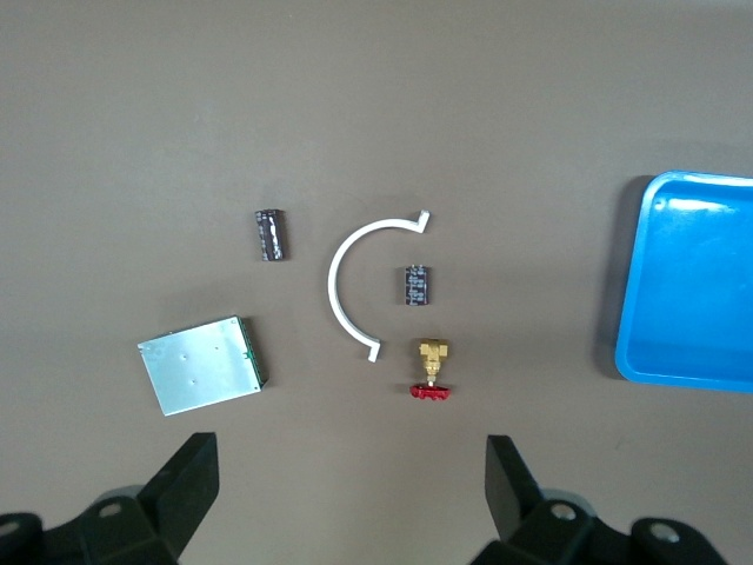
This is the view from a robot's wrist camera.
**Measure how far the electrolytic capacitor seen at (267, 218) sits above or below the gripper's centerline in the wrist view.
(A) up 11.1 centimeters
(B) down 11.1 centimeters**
A

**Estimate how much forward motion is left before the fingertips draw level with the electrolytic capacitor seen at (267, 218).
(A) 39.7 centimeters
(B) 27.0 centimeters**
A

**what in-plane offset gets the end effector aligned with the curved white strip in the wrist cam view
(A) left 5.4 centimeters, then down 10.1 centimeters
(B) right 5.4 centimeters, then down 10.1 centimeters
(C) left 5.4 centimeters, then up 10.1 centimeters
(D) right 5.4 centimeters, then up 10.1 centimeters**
D

